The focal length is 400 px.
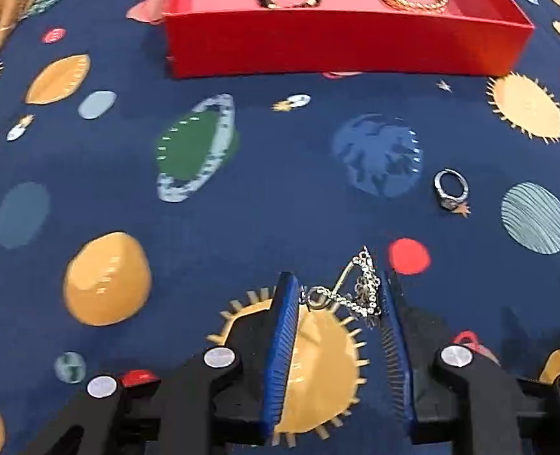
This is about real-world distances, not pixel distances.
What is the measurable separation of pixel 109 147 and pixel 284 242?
0.12 m

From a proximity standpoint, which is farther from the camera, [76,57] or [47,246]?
[76,57]

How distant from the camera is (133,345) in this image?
0.16m

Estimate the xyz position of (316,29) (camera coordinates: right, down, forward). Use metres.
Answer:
(0.019, -0.112, 0.206)

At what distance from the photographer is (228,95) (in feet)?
0.74

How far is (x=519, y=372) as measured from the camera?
0.516 feet

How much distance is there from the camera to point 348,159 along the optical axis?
0.686 ft

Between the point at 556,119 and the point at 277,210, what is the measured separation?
21.7cm

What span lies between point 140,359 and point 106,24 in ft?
0.83

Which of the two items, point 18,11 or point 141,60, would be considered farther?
point 18,11

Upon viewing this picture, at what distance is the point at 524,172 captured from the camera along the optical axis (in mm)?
209

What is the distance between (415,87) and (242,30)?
4.62 inches

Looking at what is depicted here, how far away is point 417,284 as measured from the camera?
0.18m

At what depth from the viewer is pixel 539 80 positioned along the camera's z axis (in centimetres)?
24.9

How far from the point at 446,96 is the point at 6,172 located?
0.29 meters

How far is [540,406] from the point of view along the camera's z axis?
60mm

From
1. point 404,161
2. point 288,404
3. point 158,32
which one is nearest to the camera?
point 288,404

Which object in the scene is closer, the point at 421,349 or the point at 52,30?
the point at 421,349

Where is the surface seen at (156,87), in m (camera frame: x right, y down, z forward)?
(-0.081, -0.085, 0.231)

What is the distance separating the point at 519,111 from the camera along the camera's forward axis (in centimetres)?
23.1

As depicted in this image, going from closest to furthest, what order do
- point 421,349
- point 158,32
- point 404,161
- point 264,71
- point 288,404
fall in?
point 421,349
point 288,404
point 404,161
point 264,71
point 158,32

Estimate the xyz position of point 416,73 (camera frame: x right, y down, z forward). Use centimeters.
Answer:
(9.1, -10.4, 24.2)
